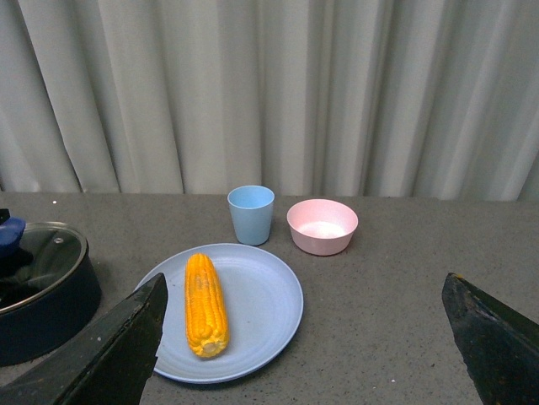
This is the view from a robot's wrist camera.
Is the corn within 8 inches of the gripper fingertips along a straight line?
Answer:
No.
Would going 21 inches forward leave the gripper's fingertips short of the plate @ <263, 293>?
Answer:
No.
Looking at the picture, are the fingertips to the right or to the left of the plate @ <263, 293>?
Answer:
Right.
